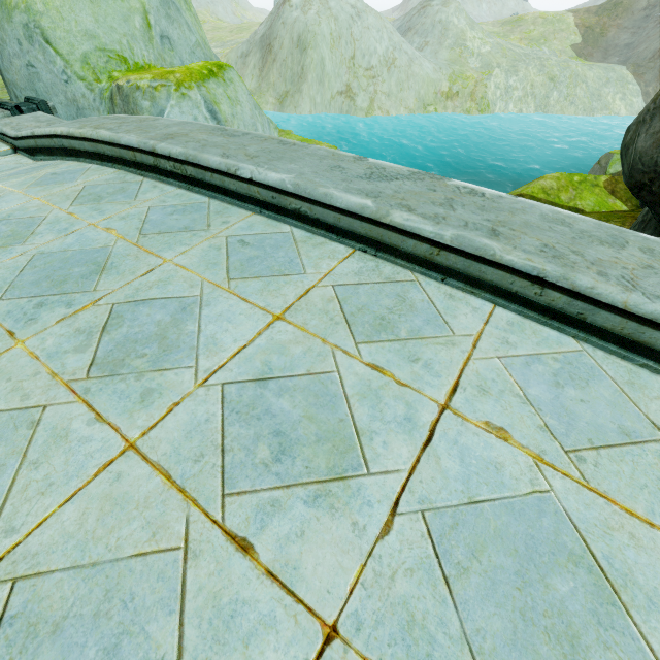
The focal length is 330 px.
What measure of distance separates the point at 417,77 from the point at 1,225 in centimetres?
4113

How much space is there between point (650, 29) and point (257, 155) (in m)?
62.8

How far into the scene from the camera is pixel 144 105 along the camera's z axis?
4.91m

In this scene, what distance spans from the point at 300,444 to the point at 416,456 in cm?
44

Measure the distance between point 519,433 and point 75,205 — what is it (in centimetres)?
347

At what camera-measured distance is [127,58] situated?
5.38 m

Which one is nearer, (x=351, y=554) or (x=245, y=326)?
(x=351, y=554)

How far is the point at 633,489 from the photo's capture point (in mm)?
1209

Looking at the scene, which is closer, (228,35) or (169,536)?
(169,536)

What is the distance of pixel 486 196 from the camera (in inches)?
79.1

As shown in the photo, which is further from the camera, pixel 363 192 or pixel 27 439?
pixel 363 192

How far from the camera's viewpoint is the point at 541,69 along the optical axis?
115ft

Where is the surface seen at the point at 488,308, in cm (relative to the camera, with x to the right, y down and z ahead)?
(87, -12, 182)

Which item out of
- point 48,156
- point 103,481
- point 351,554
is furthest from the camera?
point 48,156

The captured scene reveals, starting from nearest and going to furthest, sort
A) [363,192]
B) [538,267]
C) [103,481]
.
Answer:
1. [103,481]
2. [538,267]
3. [363,192]

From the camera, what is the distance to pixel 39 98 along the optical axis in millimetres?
5488

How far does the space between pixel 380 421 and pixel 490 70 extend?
4696cm

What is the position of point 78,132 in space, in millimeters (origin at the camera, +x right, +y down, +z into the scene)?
(-2457, -1932, 3229)

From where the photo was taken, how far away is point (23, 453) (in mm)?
1218

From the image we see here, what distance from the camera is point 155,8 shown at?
5414 mm

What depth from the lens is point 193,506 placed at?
1102 millimetres

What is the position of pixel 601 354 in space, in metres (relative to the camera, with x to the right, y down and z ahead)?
(1.35, 0.12, 1.64)

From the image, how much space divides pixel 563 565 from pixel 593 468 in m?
0.40
